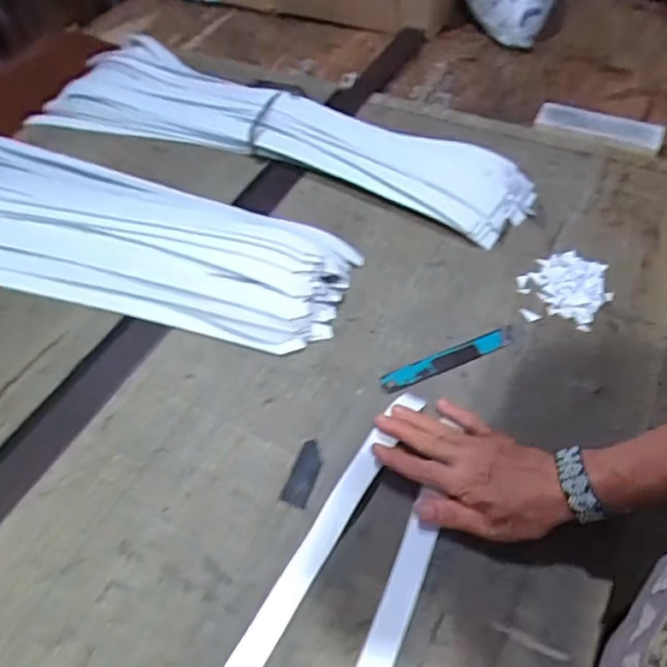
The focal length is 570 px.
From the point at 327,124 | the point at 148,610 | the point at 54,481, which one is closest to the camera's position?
the point at 148,610

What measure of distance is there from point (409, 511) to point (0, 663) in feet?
1.173

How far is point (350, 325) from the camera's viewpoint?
0.656 m

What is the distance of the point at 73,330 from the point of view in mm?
668

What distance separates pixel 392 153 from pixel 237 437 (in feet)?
1.439

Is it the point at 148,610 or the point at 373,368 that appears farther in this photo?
the point at 373,368

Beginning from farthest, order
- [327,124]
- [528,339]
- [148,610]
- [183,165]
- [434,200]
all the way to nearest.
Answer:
[183,165] > [327,124] > [434,200] > [528,339] > [148,610]

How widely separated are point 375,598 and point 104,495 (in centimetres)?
26.9

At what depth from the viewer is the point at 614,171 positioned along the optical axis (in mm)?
773

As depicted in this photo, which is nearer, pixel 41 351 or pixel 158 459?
pixel 158 459

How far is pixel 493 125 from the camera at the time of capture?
2.832ft

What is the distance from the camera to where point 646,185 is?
754 millimetres

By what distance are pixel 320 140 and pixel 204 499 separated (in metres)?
0.512

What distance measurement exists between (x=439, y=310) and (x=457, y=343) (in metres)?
0.048

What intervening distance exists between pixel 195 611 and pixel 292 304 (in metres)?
0.312

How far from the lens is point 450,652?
1.461 feet

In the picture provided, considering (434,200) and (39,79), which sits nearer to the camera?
(434,200)

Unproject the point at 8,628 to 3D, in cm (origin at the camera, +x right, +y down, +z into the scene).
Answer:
(-27.0, 24.5, 47.2)

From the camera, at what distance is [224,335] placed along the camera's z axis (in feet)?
2.123

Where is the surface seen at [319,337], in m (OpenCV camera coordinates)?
(-0.016, 0.004, 0.639)

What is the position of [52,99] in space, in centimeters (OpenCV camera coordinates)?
(-47.5, -39.5, 95.7)

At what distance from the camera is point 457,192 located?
717 mm

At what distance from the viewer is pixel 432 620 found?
0.462m
